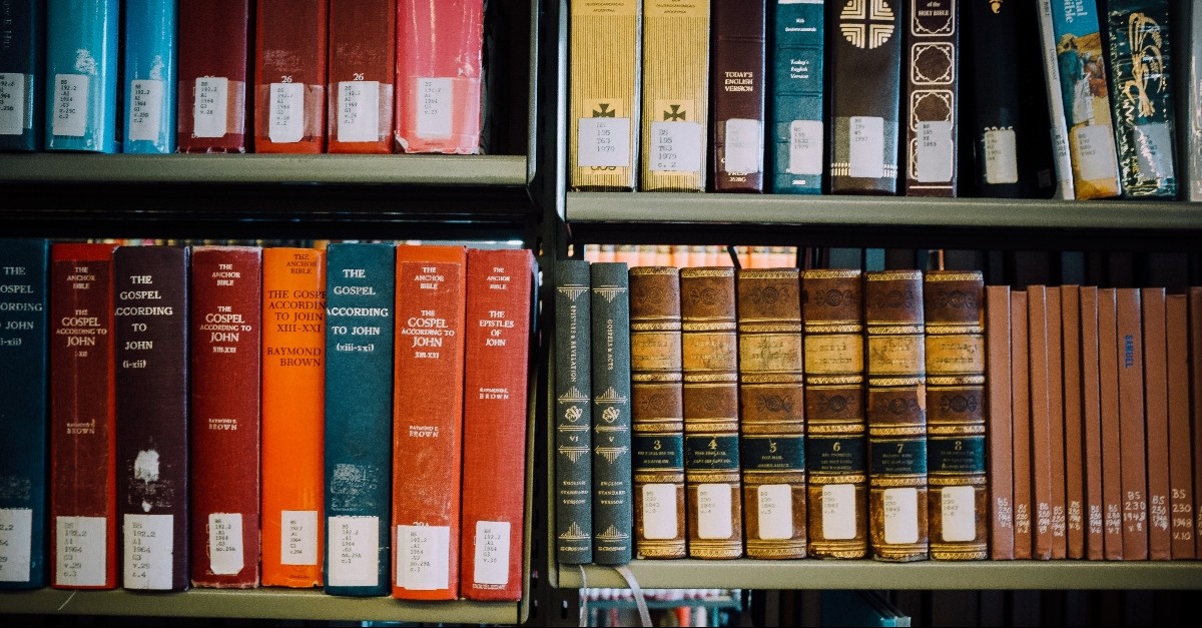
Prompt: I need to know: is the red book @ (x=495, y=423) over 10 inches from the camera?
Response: yes

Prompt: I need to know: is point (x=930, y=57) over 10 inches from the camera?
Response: yes

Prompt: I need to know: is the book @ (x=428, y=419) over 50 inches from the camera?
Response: no

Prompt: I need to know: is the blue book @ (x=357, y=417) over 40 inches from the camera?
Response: no

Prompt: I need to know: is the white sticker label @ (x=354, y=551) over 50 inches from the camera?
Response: no

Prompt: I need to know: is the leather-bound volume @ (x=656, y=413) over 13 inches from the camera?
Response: yes

